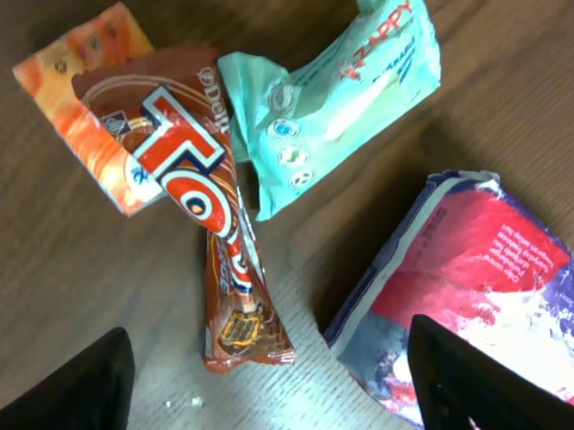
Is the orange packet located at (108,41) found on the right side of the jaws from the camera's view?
no
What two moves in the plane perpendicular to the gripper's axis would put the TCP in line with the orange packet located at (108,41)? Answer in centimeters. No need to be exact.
left by 7; up by 7
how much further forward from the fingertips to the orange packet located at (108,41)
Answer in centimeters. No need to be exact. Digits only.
11
